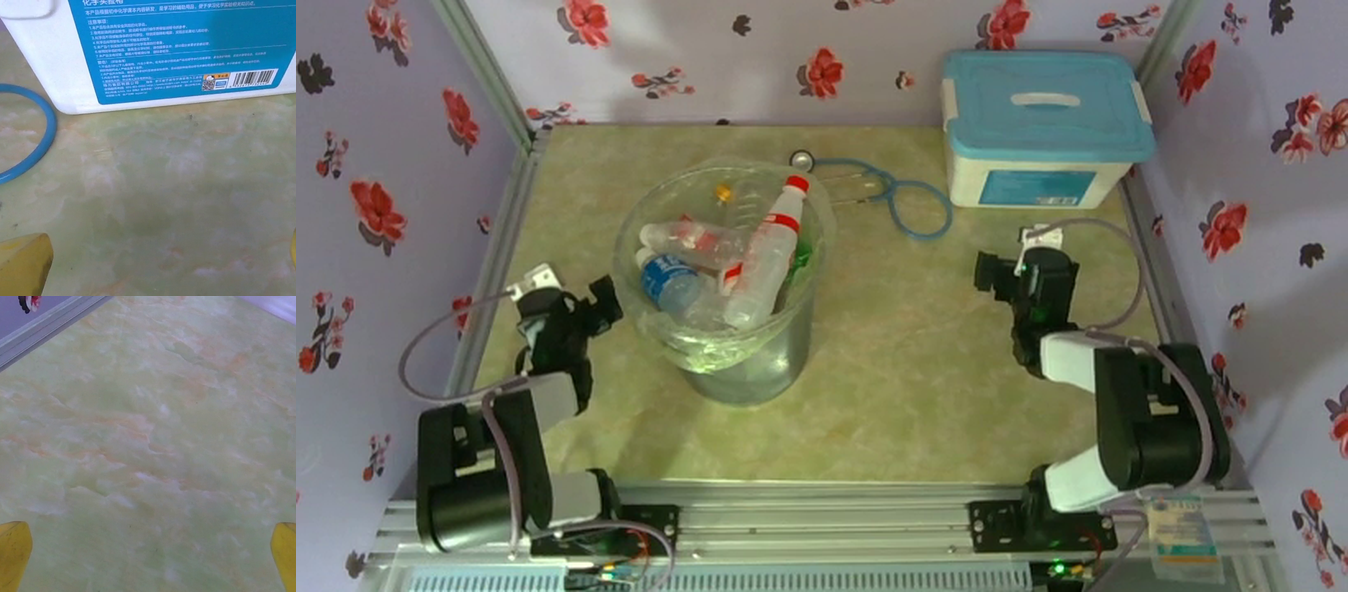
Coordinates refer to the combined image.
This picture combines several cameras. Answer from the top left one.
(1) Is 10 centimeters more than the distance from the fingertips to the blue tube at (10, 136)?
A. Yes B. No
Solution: B
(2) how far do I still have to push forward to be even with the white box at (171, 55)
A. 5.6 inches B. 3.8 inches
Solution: A
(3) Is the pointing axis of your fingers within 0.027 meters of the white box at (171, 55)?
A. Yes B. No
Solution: B
